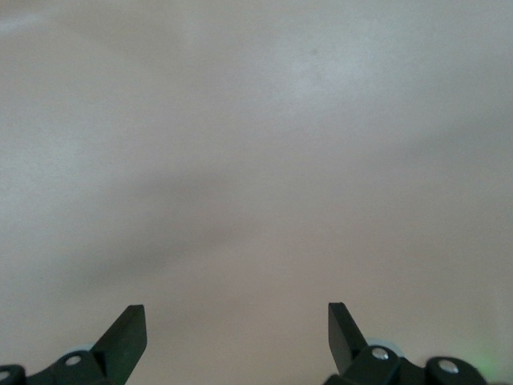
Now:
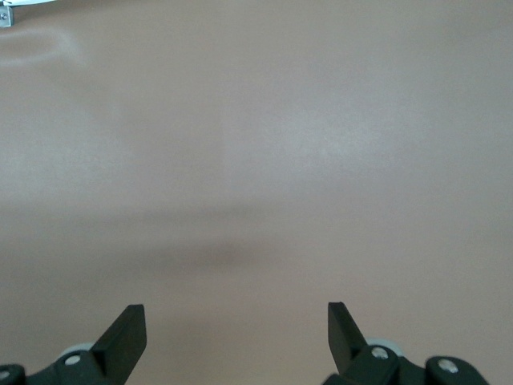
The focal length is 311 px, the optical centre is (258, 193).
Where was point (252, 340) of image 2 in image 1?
[386, 277]
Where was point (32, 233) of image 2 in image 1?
[114, 231]
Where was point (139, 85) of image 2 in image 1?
[202, 15]
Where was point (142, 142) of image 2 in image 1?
[222, 87]
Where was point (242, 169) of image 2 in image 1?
[347, 93]
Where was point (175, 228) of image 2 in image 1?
[282, 180]
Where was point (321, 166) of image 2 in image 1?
[434, 68]
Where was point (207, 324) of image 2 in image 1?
[336, 274]
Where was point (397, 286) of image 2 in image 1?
out of view
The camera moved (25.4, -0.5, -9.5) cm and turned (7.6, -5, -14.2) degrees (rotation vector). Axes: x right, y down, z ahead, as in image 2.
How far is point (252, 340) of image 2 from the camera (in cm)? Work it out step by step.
In image 1: (386, 277)
Lens distortion: small
Corrected for the turn = (386, 277) rotated by (-7.6, 5, 14.2) degrees = (394, 363)
Shift in x = 394 - 252 = 142 px
Pixels from centre = 394 - 258 = 136 px
Depth = (focal length · move right - pixels from centre · move ahead) / shift = (311 · 25.4 - 136 · (-9.5)) / 142 = (7899.4 - (-1292)) / 142 = 9191.4 / 142 = 64.7 cm
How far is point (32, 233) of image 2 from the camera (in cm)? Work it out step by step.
In image 1: (114, 231)
Lens distortion: small
Corrected for the turn = (114, 231) rotated by (-7.6, 5, 14.2) degrees = (134, 238)
Shift in x = 134 - 32 = 102 px
Pixels from centre = 134 - 258 = -124 px
Depth = (focal length · move right - pixels from centre · move ahead) / shift = (311 · 25.4 - (-124) · (-9.5)) / 102 = (7899.4 - 1178) / 102 = 6721.4 / 102 = 65.9 cm
